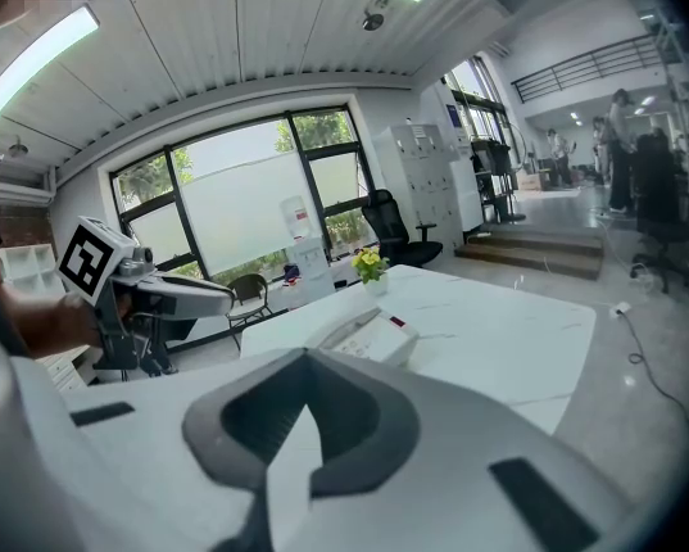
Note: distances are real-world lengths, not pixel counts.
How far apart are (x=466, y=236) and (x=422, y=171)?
1.22 metres

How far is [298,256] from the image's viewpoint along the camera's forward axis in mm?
1968

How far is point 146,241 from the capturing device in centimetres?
172.2

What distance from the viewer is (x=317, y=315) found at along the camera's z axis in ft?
2.08

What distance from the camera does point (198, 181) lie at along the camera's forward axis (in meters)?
1.83

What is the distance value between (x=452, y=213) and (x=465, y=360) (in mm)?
2766

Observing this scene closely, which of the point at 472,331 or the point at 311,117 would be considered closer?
the point at 472,331

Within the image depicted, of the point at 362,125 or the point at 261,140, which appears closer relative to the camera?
the point at 261,140

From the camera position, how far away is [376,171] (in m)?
2.53

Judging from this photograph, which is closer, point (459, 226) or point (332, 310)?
point (332, 310)

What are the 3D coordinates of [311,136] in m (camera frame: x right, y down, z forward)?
(-0.414, -1.951, 2.291)

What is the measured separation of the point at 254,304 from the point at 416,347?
5.965 ft

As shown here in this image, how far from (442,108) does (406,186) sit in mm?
2362

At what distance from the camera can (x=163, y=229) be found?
5.856ft

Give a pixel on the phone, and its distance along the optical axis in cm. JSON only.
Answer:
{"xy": [370, 335], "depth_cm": 37.8}

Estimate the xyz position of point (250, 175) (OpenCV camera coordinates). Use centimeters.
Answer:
(-117.3, -128.8, 208.6)

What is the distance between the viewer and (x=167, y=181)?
1.66 m

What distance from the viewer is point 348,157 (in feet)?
8.46
